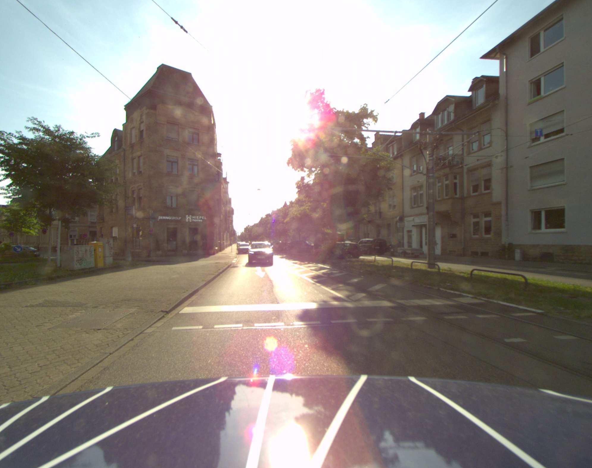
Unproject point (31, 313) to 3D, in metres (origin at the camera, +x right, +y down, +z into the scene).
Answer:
(-5.87, 1.75, 5.47)

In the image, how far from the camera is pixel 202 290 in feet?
28.3

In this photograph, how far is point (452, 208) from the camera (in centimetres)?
2479

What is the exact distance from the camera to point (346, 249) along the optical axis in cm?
2029

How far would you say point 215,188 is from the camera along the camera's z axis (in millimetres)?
30835

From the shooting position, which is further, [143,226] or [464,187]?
[143,226]

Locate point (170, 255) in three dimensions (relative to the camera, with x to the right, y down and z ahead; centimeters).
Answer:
(-1317, 221, 2716)

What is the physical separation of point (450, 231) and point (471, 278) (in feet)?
55.5

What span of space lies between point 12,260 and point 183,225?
14.1m

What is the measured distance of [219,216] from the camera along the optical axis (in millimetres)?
32057

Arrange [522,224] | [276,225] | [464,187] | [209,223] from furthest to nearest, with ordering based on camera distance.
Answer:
[276,225] → [209,223] → [464,187] → [522,224]

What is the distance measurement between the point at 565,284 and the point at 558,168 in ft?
36.1

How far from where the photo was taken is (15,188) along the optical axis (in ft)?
37.8

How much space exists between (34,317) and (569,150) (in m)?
25.6

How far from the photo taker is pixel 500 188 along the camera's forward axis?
21.7m

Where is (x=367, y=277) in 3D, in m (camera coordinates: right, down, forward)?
(3.12, 1.97, 12.38)

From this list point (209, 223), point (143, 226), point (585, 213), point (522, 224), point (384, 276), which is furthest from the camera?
point (209, 223)

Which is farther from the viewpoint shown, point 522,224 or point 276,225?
point 276,225

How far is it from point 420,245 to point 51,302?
103 feet

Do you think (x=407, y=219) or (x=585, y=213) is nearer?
(x=585, y=213)

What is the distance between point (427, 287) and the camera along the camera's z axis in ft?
31.4

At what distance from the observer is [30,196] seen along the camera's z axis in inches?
467

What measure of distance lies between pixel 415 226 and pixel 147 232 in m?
28.1
